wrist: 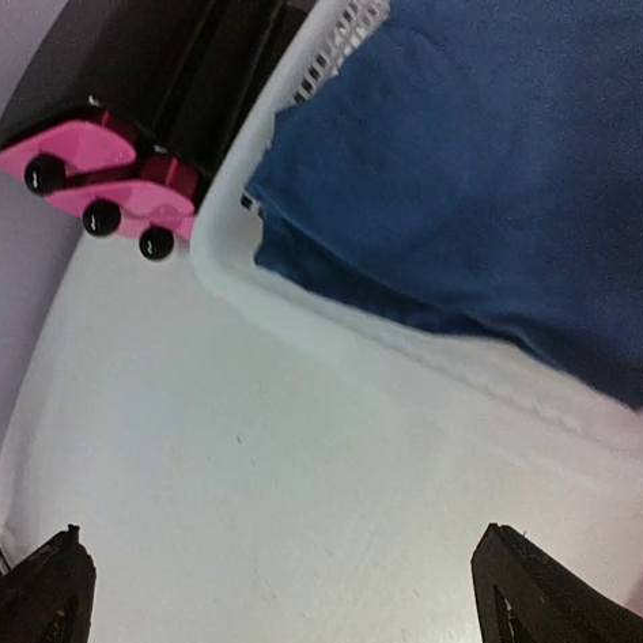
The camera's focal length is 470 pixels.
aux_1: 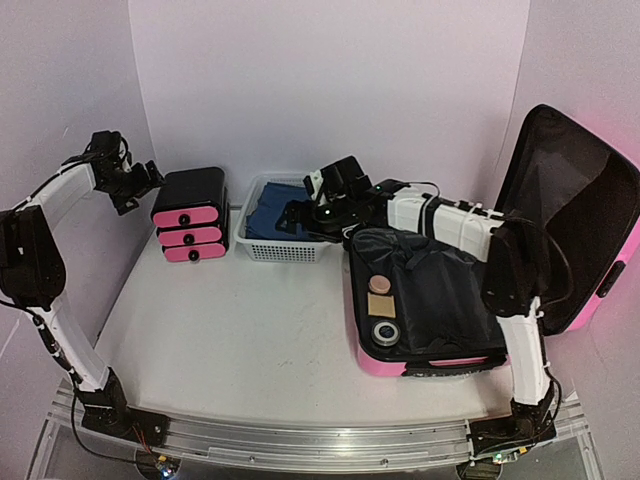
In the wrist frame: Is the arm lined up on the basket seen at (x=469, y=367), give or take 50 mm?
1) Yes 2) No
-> 2) No
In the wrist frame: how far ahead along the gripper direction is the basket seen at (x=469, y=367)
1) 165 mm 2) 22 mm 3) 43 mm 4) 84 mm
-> 4) 84 mm
